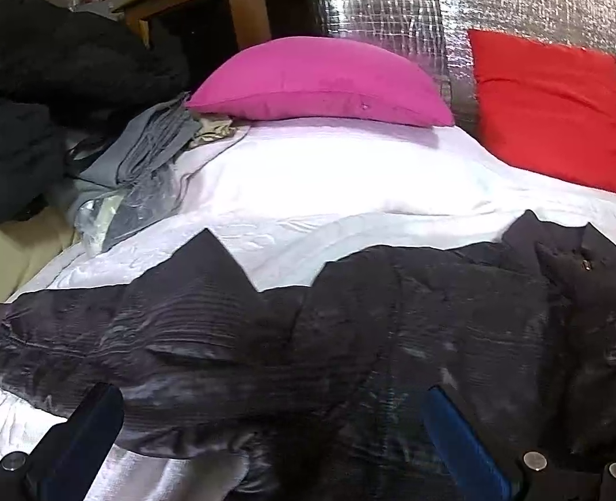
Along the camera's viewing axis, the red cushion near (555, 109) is 58 cm out.
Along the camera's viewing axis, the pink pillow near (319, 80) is 47 cm out.
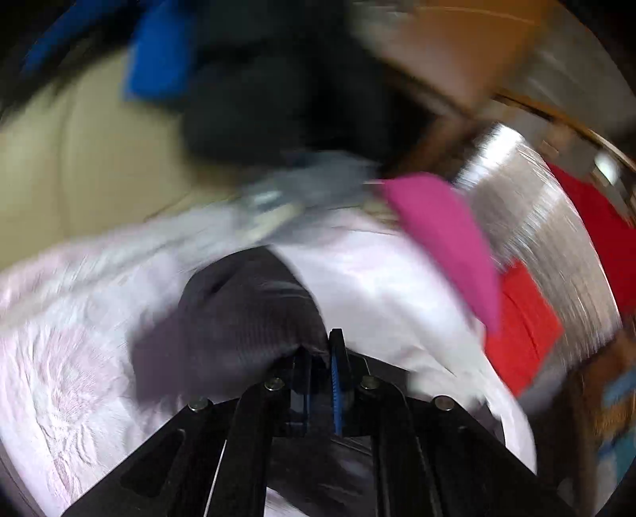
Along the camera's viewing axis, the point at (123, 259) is 23 cm out.
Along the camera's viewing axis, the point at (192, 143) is 22 cm out.
